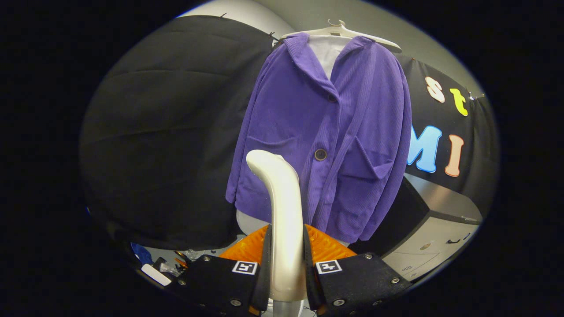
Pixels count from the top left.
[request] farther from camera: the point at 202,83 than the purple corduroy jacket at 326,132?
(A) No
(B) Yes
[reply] (B)
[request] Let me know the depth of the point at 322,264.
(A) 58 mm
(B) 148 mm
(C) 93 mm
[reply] (A)
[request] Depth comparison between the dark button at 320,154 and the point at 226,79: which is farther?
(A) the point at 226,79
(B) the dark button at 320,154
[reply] (A)
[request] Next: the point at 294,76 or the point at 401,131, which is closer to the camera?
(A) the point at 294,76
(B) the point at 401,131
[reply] (B)
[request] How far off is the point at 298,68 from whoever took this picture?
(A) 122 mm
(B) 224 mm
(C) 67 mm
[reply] (B)
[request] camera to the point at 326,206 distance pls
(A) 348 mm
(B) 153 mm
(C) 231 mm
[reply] (C)
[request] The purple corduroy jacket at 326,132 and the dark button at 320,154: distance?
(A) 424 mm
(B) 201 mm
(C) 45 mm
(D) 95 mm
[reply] (C)
